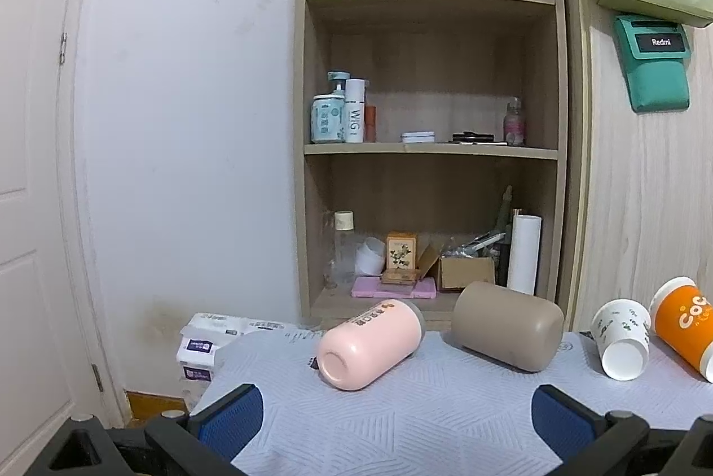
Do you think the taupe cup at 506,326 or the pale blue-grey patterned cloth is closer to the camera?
The pale blue-grey patterned cloth.
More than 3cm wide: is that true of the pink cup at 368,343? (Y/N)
Y.
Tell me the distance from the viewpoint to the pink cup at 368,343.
Around 37cm.
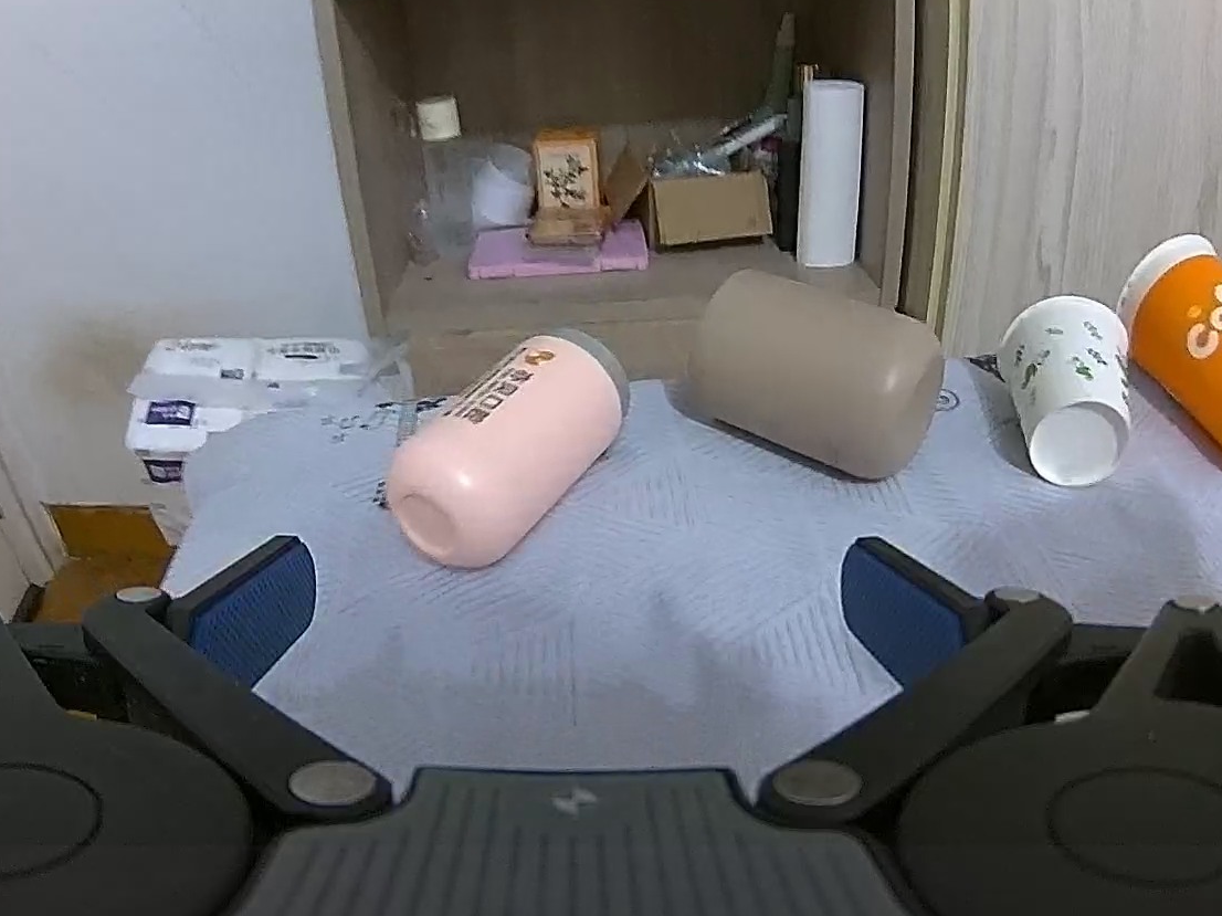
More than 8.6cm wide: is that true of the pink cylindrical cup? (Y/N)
N.
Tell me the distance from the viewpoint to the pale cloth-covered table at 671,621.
Around 30cm.
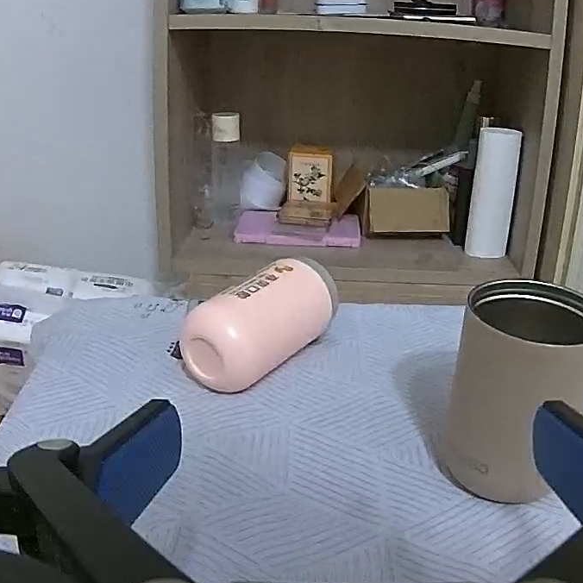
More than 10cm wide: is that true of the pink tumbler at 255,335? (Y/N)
N.
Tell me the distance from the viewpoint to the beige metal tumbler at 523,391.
Around 29cm.
